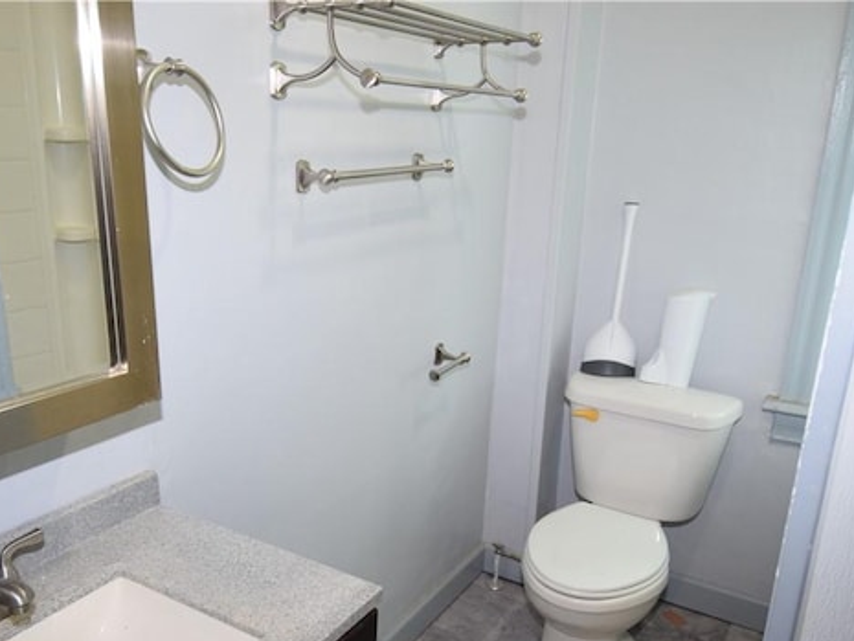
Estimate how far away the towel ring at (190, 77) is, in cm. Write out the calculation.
Edges: (177, 59), (189, 182)
Physical size ≈ 19.6 cm
Size in pixels = √((189 - 177)² + (182 - 59)²) = 124 px
Focal length ≈ 790 px
Distance from the camera = focal length · physical size / size in pixels = 790 · 19.6 / 124 = 124.9 cm
